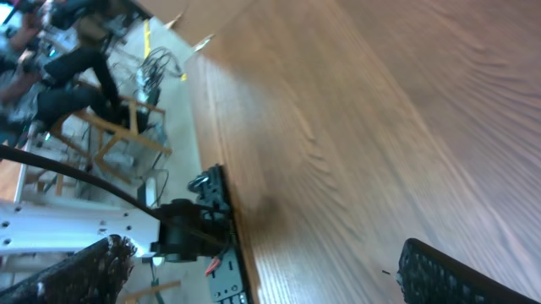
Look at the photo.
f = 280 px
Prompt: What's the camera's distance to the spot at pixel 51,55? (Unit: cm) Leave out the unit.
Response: 179.6

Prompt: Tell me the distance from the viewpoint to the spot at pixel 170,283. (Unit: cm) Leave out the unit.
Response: 166.8

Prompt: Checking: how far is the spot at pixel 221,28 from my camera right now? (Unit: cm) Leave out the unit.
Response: 76.4

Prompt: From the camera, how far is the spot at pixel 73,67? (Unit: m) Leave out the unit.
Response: 1.646

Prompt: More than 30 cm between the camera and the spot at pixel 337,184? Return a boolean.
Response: True

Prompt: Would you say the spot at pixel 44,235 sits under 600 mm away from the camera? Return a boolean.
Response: True

